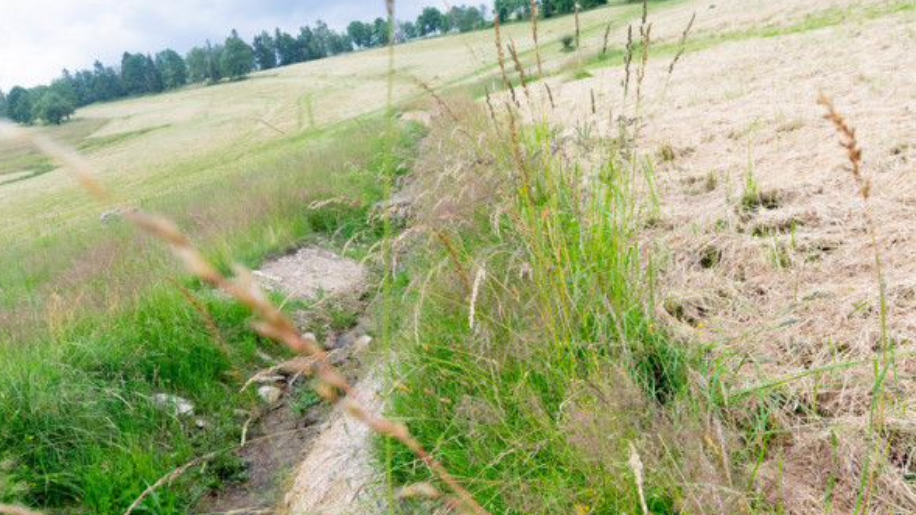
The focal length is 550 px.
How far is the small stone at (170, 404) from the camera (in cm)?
389.6
